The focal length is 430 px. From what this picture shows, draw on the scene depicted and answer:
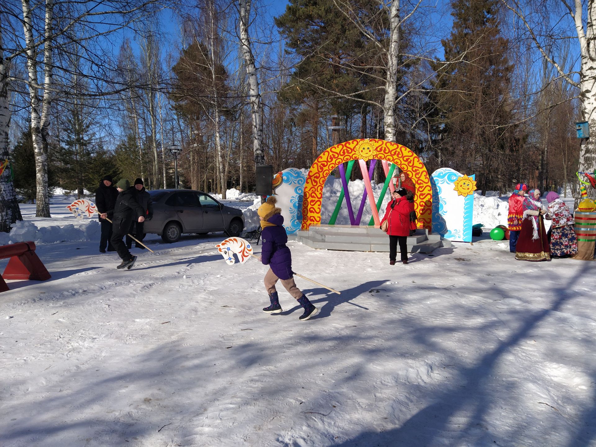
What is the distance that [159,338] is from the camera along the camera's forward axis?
4.75 metres

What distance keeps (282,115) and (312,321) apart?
2955 centimetres

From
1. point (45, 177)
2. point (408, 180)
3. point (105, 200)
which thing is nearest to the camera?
point (105, 200)

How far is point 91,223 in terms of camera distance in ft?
39.6

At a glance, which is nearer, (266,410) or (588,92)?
(266,410)

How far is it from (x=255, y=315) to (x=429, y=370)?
2386 mm

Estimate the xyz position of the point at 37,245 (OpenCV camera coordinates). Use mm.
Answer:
(-6372, 528, 10516)

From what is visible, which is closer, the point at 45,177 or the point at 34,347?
the point at 34,347

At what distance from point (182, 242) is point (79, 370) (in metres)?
7.52

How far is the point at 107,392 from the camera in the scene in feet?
11.6

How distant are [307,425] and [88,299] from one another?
4208 mm

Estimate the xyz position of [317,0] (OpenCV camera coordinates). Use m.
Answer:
(1.08, -12.60, 24.23)

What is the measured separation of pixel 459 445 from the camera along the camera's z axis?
9.40 ft

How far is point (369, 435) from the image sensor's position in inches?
117

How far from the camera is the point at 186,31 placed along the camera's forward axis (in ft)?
54.3

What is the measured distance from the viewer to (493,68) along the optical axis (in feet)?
89.3

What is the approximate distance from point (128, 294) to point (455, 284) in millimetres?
5201

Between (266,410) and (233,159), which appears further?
(233,159)

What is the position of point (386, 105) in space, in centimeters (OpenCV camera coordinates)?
(279, -370, 1347)

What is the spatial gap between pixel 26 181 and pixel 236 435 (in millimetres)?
26724

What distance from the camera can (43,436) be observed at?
2922 mm

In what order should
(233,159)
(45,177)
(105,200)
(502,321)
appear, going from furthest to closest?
(233,159) > (45,177) > (105,200) > (502,321)

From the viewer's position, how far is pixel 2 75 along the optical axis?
1020 centimetres
